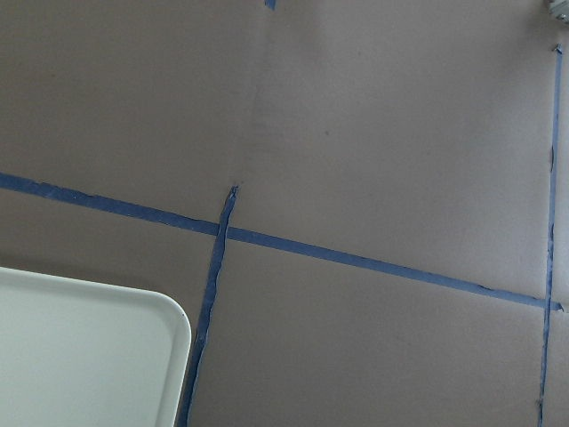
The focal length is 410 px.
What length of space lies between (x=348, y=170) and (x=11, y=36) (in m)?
0.283

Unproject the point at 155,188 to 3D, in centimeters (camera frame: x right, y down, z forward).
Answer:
(-9.9, -2.1, 31.6)

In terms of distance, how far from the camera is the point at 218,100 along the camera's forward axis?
13.54 inches

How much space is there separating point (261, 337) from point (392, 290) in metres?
0.138

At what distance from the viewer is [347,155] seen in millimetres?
391

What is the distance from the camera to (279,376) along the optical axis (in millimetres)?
342

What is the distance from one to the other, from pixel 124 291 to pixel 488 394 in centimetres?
38.2

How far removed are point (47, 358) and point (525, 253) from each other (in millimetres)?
486

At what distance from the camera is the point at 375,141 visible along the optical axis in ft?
1.332

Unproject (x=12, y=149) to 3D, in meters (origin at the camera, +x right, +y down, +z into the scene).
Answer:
(-0.186, -0.045, 0.280)

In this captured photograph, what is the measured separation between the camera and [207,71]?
0.343 metres

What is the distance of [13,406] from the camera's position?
0.867 ft

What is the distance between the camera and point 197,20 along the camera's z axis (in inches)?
13.54

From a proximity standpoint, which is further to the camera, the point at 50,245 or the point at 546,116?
the point at 546,116

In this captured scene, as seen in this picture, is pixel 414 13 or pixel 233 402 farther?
pixel 414 13

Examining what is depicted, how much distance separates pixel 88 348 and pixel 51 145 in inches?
5.66

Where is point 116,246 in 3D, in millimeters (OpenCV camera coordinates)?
(-122, 23, 301)

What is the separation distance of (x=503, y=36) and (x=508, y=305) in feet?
1.052

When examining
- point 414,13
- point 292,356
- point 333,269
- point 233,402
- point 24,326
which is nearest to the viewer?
point 24,326

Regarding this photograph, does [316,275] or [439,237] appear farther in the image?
[439,237]

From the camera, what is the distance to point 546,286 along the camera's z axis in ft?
1.602

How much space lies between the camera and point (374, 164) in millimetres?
403

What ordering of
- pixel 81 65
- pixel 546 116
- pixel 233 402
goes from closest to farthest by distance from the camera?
pixel 81 65 → pixel 233 402 → pixel 546 116
